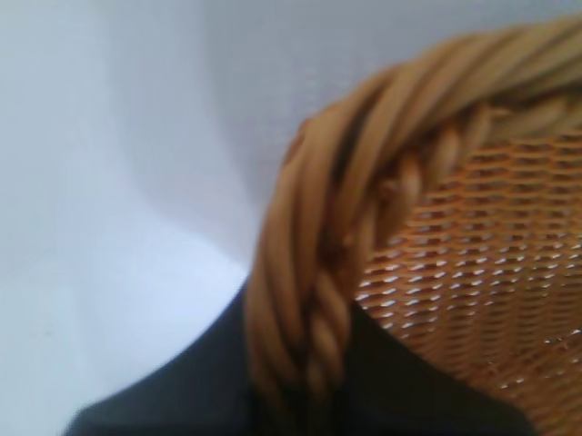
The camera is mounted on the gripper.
At what distance from the camera does the point at (25, 90) appear?
A. 10.4cm
B. 6.9cm
C. 15.6cm
C
At what distance from the camera does the point at (175, 273) appear?
A. 20.8cm
B. 5.3cm
C. 10.5cm
D. 2.7cm
A
At what distance from the camera does the point at (207, 239) appear?
A. 10.0cm
B. 4.9cm
C. 20.5cm
D. 41.9cm
C
